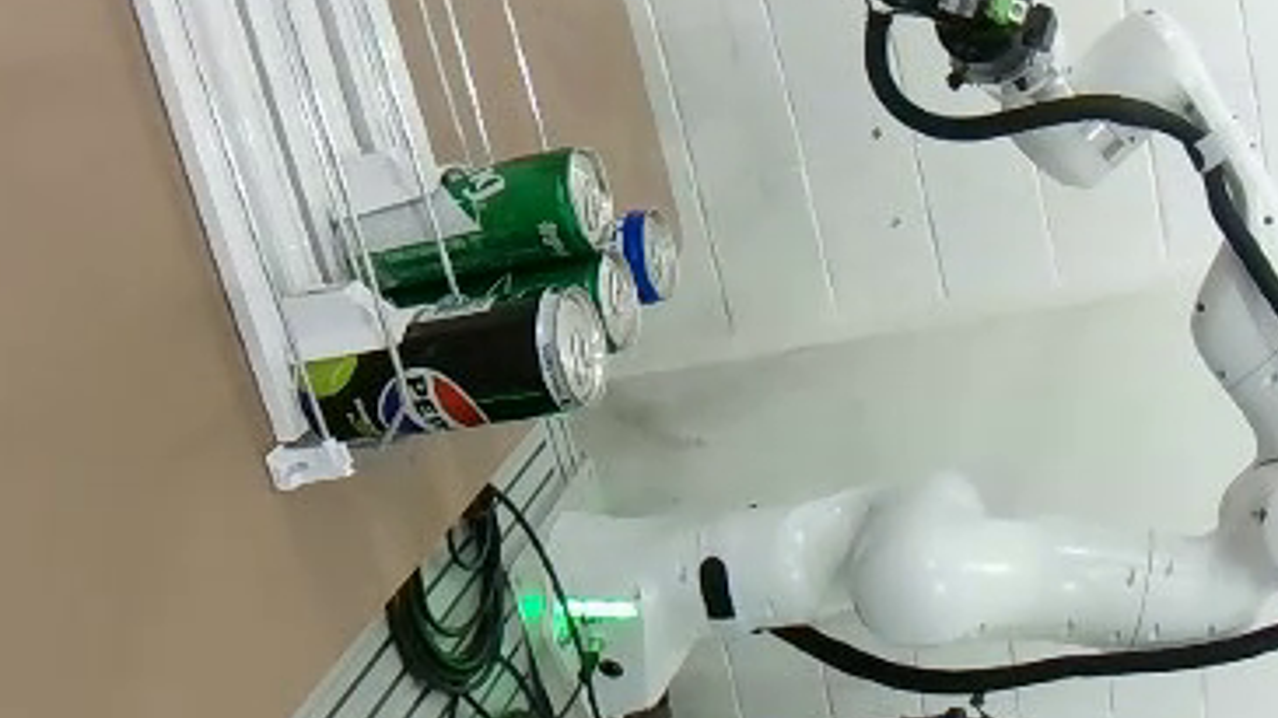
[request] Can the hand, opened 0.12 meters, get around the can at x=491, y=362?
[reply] yes
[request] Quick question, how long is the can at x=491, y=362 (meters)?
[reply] 0.137 meters
